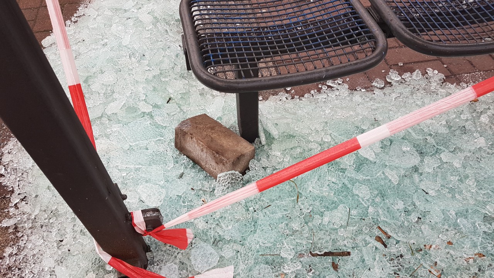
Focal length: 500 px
For this image, determine the depth of pixel <218, 144>. No need to be exact. Use a full sentence.
=> The range from the camera to pixel <218, 144> is 124 centimetres.
Please report the distance between the lens and the concrete brick. No need to be exact. Use a full sentence.
=> The image puts the concrete brick at a depth of 123 centimetres.
From the camera's point of view, which is nearer: the small twig on ground seen at <331, 253> or pixel <53, 117>? Use a full sentence.
=> The nearer to the camera, of the small twig on ground seen at <331, 253> and pixel <53, 117>, is pixel <53, 117>.
How far away does the black metal post seen at <248, 106> sit from the point where this was shot? No need to be exact. Use a full sentence.
=> Seen from the camera, the black metal post seen at <248, 106> lies at a depth of 121 centimetres.
Looking at this photo, is pixel <455, 16> farther from the camera than pixel <41, 101>?
=> yep
How far would I have to move to get from the concrete brick seen at <212, 145> to the black metal post seen at <248, 106> in a straight line? No need to be exact. Use a full sentence.
=> A straight line from the concrete brick seen at <212, 145> to the black metal post seen at <248, 106> would be 13 centimetres long.
